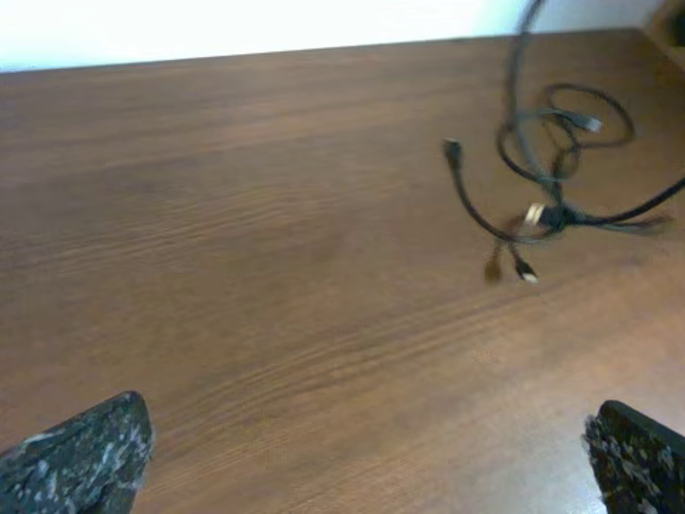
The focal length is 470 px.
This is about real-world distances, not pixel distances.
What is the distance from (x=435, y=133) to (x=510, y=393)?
326 millimetres

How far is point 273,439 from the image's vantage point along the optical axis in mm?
354

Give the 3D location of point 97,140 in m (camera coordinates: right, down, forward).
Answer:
(-0.240, -0.115, 0.476)

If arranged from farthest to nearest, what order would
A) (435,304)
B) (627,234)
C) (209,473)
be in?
(627,234)
(435,304)
(209,473)

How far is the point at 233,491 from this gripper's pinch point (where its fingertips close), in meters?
0.283

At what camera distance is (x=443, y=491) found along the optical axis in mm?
353

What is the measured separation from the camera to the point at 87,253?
41.0 cm

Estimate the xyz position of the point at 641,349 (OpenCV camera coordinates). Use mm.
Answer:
(310, 96, 454)

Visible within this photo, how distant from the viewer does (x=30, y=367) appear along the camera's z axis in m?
0.355

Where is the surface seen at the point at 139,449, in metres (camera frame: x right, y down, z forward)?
(-0.040, 0.038, 0.094)

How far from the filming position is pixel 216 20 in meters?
0.539

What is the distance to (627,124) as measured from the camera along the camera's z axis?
66.6 cm

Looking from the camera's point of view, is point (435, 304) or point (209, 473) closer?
point (209, 473)

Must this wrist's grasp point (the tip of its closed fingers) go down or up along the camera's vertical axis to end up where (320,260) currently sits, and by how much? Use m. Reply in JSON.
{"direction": "up", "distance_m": 0.031}

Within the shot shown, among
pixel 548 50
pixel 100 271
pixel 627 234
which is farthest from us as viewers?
pixel 548 50

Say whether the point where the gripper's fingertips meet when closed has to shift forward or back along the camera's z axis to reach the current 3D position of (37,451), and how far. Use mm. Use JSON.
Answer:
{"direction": "back", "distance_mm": 24}

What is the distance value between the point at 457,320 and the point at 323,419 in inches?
6.18

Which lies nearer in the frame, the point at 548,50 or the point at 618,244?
the point at 618,244

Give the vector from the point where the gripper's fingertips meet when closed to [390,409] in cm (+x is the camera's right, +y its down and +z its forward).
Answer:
(3.3, 9.1, 28.5)

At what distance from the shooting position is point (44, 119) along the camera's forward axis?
0.478 metres

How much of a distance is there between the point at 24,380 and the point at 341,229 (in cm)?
28.2

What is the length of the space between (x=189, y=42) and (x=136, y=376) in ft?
1.269

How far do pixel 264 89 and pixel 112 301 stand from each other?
305 millimetres

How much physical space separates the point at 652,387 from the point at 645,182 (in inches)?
12.09

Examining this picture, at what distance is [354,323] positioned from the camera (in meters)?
0.416

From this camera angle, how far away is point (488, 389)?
40.3 cm
